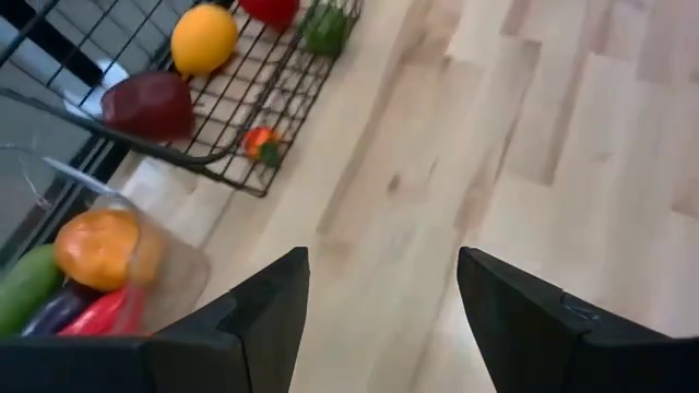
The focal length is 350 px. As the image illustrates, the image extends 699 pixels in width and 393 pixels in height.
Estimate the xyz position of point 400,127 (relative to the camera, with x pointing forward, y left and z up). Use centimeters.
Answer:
(34.3, -4.6, 7.0)

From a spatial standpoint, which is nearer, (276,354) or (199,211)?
(276,354)

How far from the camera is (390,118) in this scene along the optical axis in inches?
13.70

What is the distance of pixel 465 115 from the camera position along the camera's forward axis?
1.108 ft

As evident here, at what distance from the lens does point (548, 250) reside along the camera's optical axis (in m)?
0.283

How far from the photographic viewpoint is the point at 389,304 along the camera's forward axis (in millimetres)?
284

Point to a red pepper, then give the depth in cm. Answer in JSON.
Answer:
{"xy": [98, 311], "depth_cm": 26.0}

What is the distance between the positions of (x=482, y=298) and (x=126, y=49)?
434mm

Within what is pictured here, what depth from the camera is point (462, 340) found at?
268 millimetres

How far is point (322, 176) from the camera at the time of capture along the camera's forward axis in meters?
0.334

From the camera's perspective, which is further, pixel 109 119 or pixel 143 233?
pixel 109 119

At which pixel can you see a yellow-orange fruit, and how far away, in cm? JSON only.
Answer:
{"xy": [204, 35], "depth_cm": 35.4}

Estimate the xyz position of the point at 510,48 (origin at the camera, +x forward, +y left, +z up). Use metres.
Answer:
(0.359, -0.162, 0.155)

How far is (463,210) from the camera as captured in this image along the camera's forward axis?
11.98 inches

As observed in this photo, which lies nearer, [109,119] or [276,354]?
[276,354]

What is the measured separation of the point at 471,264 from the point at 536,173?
0.252 metres

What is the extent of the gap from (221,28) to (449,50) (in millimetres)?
237

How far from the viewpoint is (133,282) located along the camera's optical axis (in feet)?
0.904

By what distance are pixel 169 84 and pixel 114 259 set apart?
0.164 metres

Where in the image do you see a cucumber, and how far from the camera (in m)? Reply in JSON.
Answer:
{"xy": [22, 285], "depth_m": 0.283}
